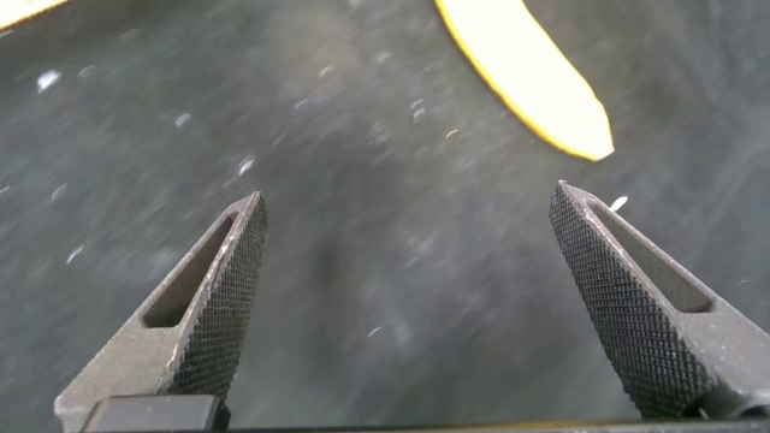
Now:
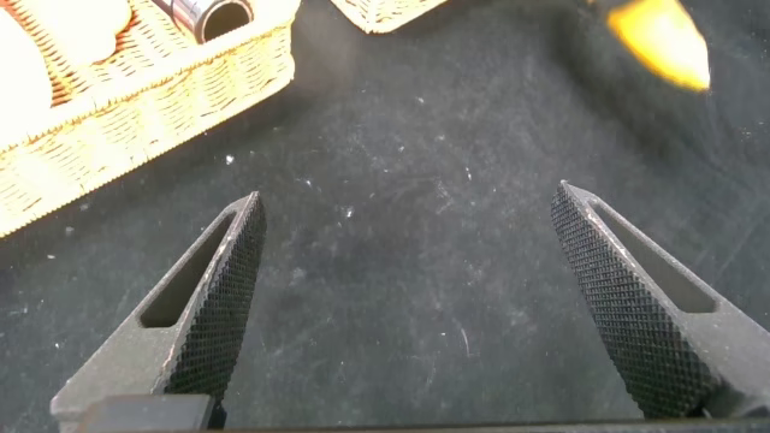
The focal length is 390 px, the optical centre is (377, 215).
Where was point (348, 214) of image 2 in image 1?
[248, 170]
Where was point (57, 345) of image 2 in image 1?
out of view
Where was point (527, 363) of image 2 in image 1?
[482, 359]
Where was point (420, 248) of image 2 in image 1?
[349, 215]
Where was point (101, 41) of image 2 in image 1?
out of view
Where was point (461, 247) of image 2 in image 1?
[405, 212]
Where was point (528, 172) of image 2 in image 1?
[496, 110]
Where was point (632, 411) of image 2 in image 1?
[599, 406]
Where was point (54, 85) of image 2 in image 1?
out of view
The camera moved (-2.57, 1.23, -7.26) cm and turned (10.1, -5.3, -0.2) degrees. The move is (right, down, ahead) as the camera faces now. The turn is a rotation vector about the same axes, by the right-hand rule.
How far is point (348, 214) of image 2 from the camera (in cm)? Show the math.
Match in image 1: (248, 170)
Lens distortion: small
Corrected for the turn = (248, 170) rotated by (-10.1, 5.3, 0.2) degrees = (288, 239)
Parallax in x = 288 - 348 = -60 px
Pixels from centre = 288 - 377 = -89 px
Depth = (focal length * move right - pixels from centre * move ahead) / parallax = (390 * (-2.57) - (-89) * (-7.26)) / (-60) = (-1002.3 - 646.14) / (-60) = -1648.44 / (-60) = 27.5 cm
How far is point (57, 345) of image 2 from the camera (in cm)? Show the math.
Match in image 1: out of view, so can't triangulate
Depth by eye ≈ 20.7 cm
